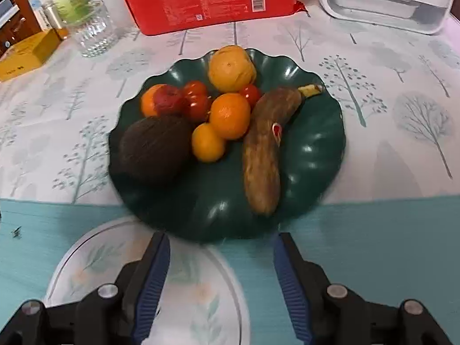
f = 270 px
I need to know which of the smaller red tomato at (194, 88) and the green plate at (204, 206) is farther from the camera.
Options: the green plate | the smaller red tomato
the smaller red tomato
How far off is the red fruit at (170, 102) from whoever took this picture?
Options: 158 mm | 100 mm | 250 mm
250 mm
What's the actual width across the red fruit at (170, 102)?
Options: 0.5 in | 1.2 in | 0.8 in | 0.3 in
1.2 in
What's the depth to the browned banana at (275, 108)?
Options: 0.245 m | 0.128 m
0.245 m
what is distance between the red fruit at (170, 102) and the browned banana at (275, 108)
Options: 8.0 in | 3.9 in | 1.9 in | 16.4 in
3.9 in
